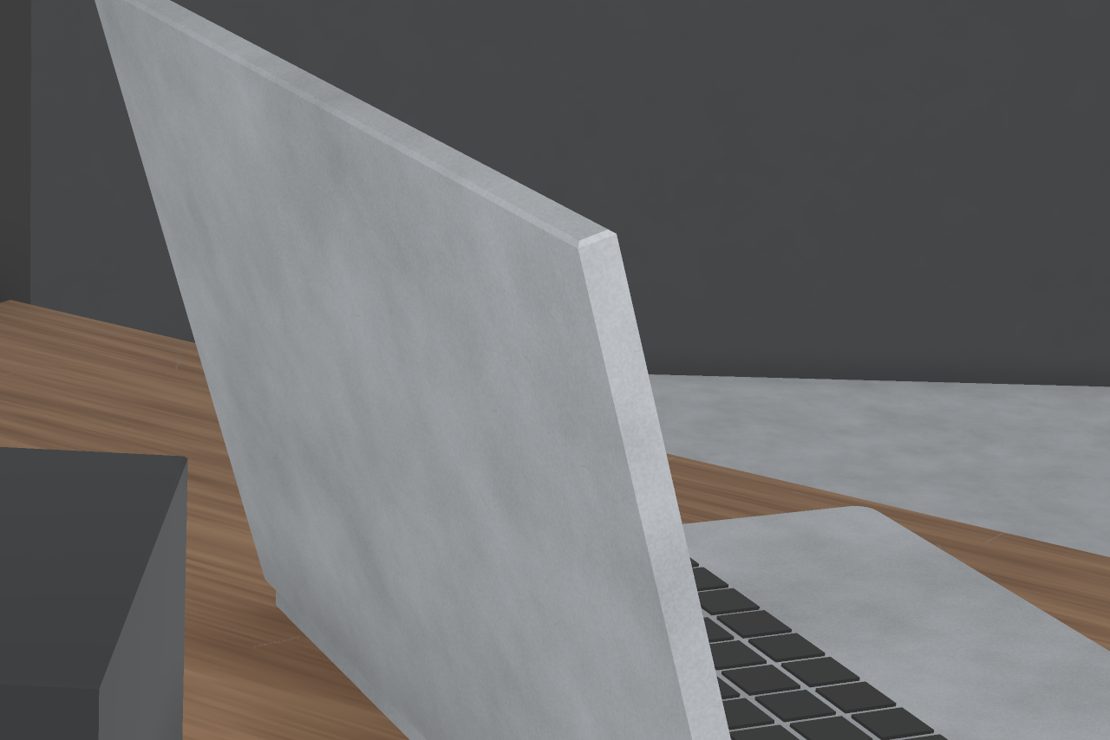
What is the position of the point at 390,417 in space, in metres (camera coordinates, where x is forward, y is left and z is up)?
(0.670, 0.038, -0.011)

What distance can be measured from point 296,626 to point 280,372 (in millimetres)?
121

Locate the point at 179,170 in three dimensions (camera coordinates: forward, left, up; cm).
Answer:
(76.9, 10.1, 5.4)

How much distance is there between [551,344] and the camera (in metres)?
0.550

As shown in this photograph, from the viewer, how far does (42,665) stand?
0.588 m

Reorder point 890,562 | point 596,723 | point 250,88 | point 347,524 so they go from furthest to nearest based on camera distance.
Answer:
point 890,562 → point 347,524 → point 250,88 → point 596,723

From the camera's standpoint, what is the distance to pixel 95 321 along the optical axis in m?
1.151

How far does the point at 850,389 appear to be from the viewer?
347.7 cm

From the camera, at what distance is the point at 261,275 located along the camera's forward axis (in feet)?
2.398

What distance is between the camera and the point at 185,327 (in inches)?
134.77

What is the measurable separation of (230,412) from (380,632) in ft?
0.324

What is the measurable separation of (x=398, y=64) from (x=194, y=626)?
8.383 ft

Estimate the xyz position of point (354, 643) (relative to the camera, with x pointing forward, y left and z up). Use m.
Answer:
(0.785, 0.055, -0.075)

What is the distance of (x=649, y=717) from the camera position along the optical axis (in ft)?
1.896

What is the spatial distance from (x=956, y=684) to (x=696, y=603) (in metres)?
0.263

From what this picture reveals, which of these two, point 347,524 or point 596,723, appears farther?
point 347,524

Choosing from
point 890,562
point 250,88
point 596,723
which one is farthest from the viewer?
point 890,562

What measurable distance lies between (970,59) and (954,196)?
0.168 meters

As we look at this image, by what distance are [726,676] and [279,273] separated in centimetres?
17.7

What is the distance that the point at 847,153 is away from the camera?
343.7 cm

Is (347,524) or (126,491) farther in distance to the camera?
(347,524)

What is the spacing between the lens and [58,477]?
0.703 m
